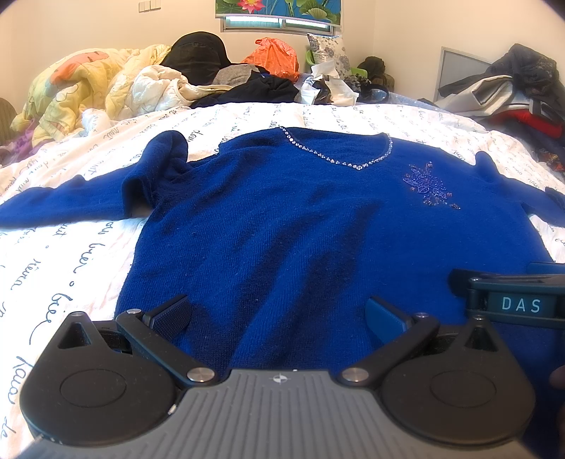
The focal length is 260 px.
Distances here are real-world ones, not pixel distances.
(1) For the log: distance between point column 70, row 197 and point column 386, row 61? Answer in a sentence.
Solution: A string stretched from point column 70, row 197 to point column 386, row 61 would measure 3.074 m.
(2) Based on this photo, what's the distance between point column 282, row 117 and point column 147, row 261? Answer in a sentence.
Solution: The distance from point column 282, row 117 to point column 147, row 261 is 0.426 m.
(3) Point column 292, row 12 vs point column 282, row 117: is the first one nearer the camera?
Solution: no
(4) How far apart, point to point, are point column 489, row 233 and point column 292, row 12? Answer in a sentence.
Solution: The segment joining point column 489, row 233 and point column 292, row 12 has a length of 2.525 m.
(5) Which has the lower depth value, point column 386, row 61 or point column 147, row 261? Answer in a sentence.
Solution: Between point column 386, row 61 and point column 147, row 261, the one more in the foreground is point column 147, row 261.
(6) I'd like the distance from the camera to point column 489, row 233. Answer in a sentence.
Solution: Point column 489, row 233 appears at a camera distance of 0.198 m.
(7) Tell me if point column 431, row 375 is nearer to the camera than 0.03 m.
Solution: no
